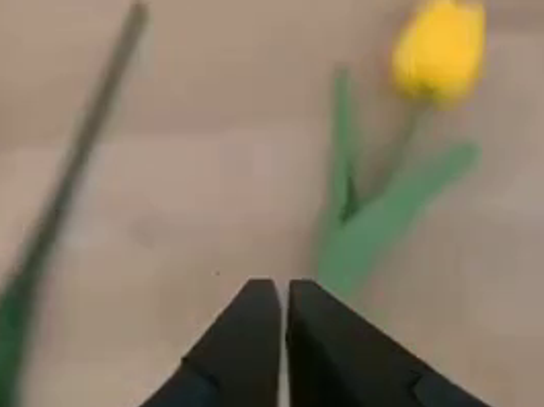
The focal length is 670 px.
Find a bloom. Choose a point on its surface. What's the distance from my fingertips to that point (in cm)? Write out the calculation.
Where the fingertips would meet: pixel (287, 303), depth ≈ 10.9 cm
Bloom: pixel (440, 42), depth ≈ 26.2 cm
Ahead = object depth - fingertip depth = 26.2 - 10.9 = 15.3 cm
Right of the fingertips ≈ 7.5 cm
Down from the fingertips ≈ -7.7 cm
Straight-line distance = √(ahead² + right² + down²) = √(15.3² + 7.5² + (-7.7)²) = 18.7 cm
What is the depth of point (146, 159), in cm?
28.8
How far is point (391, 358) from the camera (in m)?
0.076
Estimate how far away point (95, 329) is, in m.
0.286
